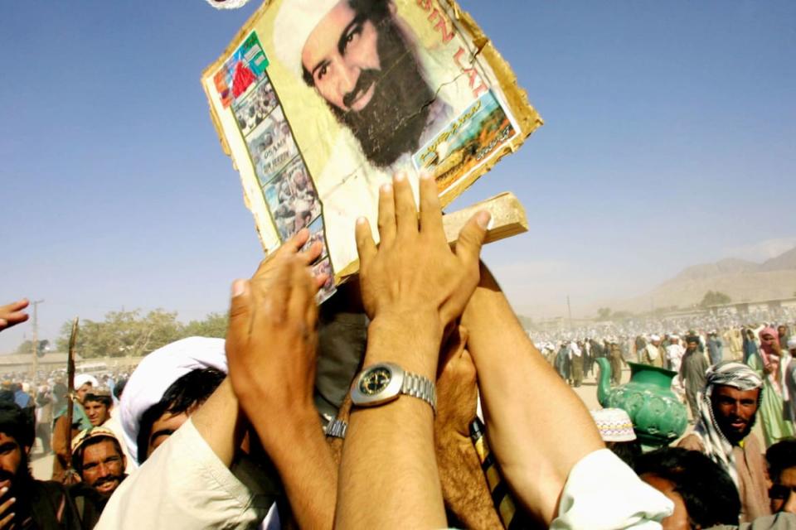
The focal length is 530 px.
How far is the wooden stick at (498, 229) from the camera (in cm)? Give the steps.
Edge pixels: (335, 275), (525, 212)
Actual size ~ 41.0 cm
Size in the image = sqrt((525 - 335)**2 + (275 - 212)**2) = 200 px
Distance from the camera = focal length * actual size / size in the image = 530 * 41.0 / 200 = 108.7 cm
